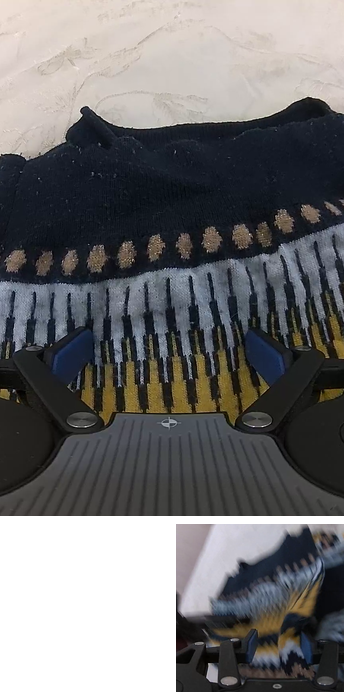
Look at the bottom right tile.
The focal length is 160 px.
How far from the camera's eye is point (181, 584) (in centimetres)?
167.7

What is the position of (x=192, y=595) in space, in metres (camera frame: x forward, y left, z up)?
(0.836, 0.371, 0.060)

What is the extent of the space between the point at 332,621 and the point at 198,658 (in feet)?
0.41

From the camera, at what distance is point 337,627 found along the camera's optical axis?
0.14 meters

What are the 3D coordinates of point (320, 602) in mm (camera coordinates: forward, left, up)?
(176, -68, 5)

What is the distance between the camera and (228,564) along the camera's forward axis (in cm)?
53.2

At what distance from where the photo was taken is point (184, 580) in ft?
5.55

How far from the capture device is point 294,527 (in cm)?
28.5

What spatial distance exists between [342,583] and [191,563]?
6.046 ft

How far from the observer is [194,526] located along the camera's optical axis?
1.66 m

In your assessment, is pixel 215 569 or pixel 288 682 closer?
pixel 288 682

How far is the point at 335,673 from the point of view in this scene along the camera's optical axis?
0.06m

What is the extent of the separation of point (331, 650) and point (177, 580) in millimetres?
1866

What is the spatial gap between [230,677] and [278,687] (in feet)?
0.07

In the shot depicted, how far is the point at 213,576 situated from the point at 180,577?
1.26 metres

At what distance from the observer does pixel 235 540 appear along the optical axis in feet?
1.87

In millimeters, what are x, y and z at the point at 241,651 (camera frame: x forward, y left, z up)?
(97, 12, -27)

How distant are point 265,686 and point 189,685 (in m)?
0.03

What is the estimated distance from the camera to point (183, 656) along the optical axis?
8.3 cm
